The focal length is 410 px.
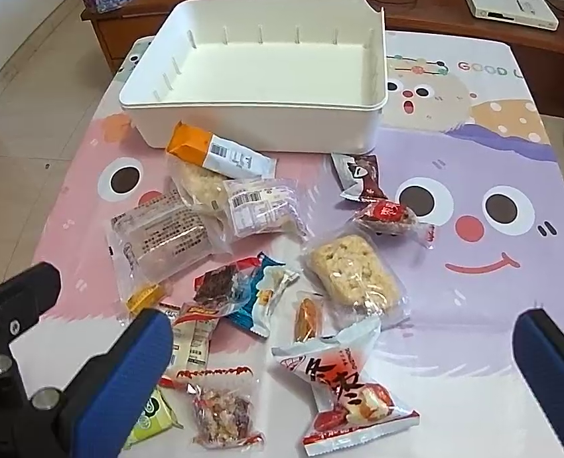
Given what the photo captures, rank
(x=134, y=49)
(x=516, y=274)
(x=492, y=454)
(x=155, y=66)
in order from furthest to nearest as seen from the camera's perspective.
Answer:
(x=134, y=49), (x=155, y=66), (x=516, y=274), (x=492, y=454)

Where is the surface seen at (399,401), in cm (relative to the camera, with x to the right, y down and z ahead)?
(9.8, 15.5, 32.5)

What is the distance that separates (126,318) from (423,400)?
29.8cm

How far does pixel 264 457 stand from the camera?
12.37 inches

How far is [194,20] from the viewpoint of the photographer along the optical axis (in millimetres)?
568

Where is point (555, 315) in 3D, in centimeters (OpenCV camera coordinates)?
(27.1, 9.5, 33.6)

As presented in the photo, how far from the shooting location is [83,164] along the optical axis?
0.510 meters

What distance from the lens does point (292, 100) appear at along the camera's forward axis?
1.708ft

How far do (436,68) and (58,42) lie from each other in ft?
7.563

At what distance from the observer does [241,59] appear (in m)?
0.579

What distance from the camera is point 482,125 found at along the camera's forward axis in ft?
1.542

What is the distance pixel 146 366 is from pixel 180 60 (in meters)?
0.568

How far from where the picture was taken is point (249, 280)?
0.373 metres

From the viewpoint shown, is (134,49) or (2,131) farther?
(2,131)

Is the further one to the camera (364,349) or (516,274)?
(516,274)

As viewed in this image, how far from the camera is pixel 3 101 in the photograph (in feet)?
5.729

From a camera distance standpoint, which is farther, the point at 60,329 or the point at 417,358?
the point at 60,329

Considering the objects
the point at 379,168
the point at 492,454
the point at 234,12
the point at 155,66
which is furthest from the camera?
the point at 234,12

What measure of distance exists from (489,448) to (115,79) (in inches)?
27.76

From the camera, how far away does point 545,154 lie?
436 mm

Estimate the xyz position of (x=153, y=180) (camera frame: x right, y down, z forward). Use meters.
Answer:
(-0.159, -0.057, 0.481)

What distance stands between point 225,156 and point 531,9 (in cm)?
129.3

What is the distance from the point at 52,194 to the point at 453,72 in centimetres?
141.2
